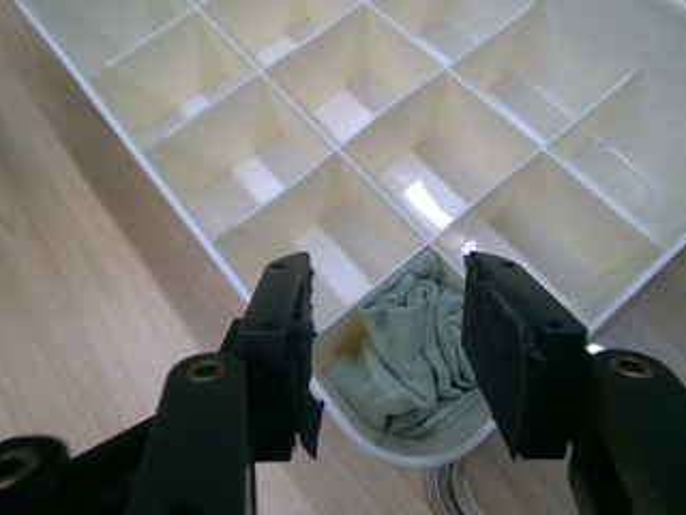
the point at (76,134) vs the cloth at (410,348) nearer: the cloth at (410,348)
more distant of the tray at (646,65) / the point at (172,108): the point at (172,108)
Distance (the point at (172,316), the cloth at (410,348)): 12.5 centimetres
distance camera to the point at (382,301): 17.6 centimetres
